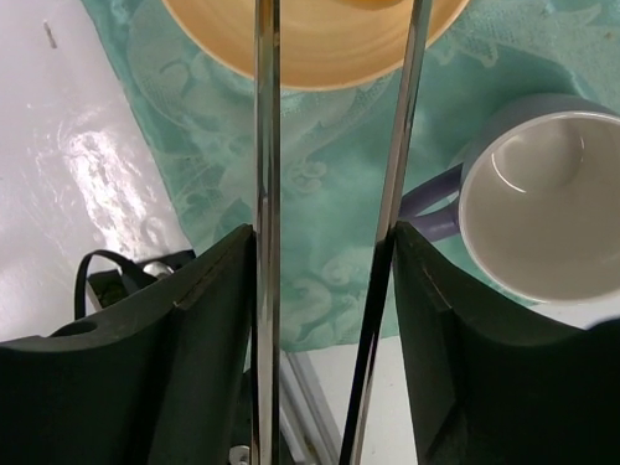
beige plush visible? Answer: no
